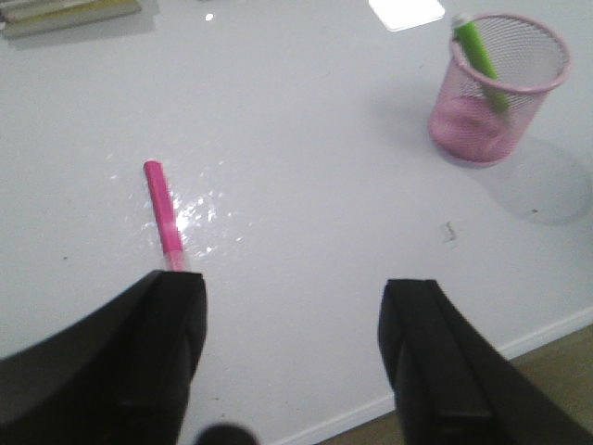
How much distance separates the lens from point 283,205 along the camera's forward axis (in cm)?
39.2

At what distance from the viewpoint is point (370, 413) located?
307 mm

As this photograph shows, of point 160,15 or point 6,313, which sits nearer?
point 6,313

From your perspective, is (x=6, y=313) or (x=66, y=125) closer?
(x=6, y=313)

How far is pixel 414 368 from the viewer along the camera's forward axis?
84mm

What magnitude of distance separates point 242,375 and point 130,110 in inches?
11.01

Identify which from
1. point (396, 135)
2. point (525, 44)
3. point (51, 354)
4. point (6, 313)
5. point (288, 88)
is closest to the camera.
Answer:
point (51, 354)

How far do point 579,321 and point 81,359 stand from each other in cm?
36.2

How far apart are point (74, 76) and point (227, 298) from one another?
301 mm

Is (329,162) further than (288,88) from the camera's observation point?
No

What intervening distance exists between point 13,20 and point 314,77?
1.105 ft

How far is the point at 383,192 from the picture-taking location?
397mm

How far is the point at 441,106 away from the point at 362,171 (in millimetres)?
87

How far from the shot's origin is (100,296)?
35.3 centimetres

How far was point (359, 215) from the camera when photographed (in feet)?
1.265

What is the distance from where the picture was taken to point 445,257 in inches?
14.33

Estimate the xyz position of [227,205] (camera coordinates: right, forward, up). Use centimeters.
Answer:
(-6.0, 39.3, -0.3)

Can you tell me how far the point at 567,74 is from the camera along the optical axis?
329 millimetres

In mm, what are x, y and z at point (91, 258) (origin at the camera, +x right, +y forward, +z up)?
(-166, 370, -45)

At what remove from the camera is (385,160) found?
0.414 meters

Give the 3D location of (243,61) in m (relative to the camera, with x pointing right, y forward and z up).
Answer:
(-0.057, 0.484, 0.149)

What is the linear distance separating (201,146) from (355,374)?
0.790 feet

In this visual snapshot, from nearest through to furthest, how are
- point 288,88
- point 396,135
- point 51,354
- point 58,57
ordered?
1. point 51,354
2. point 396,135
3. point 288,88
4. point 58,57
